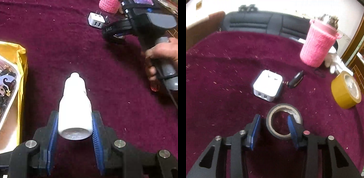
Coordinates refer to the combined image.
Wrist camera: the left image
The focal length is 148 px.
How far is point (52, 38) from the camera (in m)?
0.301
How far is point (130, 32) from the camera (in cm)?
24.3
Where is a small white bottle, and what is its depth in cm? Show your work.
Position in the image: (74, 103)
Edges: (59, 106), (91, 106)
Size in pixels = 91 - 59 = 32 px
Physical size ~ 2.5 cm
Distance = focal length * physical size / size in pixels = 148 * 2.5 / 32 = 11.6 cm
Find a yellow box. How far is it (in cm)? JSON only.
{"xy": [22, 69], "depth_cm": 16.6}
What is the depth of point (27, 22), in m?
0.316
